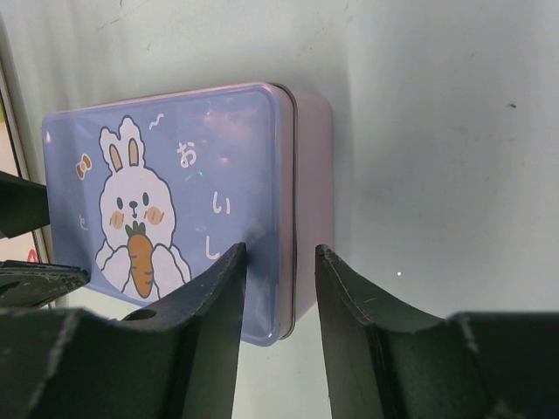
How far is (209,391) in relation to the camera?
0.075 m

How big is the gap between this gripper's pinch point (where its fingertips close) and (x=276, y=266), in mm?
10

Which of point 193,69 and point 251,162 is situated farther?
point 193,69

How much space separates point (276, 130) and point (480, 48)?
0.302 feet

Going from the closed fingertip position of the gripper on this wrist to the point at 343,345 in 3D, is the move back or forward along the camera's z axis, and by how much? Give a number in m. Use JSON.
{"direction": "back", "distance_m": 0.074}

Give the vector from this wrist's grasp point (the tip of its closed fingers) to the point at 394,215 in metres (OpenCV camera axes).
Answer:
(0.058, -0.015, 0.024)

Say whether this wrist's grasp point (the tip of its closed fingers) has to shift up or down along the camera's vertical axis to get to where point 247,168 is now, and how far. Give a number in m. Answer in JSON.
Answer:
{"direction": "up", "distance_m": 0.035}

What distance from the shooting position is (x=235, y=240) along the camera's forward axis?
5.95 inches

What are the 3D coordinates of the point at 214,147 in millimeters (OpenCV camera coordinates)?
(-30, -28, 150)

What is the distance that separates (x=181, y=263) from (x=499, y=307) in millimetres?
153

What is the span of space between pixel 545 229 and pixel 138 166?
19.4 cm

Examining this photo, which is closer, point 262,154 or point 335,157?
point 262,154

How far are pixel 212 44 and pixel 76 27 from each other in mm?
146

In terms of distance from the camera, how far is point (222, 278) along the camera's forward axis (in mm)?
102

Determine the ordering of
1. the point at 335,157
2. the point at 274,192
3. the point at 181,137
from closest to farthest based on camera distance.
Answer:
the point at 274,192 → the point at 181,137 → the point at 335,157

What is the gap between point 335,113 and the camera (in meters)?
0.178

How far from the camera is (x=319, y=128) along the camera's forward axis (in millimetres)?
165

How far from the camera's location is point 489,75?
0.461ft

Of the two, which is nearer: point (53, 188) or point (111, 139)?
point (111, 139)

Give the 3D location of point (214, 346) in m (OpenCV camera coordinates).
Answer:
(-0.016, 0.031, 0.079)

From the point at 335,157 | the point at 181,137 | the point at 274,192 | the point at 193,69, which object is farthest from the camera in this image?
the point at 193,69

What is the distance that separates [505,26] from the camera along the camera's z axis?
134mm

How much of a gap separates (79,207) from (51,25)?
18.2 centimetres

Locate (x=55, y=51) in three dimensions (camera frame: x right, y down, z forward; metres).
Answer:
(-0.198, -0.139, 0.294)

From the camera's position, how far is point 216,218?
156mm

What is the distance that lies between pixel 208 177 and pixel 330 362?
94 mm

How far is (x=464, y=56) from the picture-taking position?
0.144m
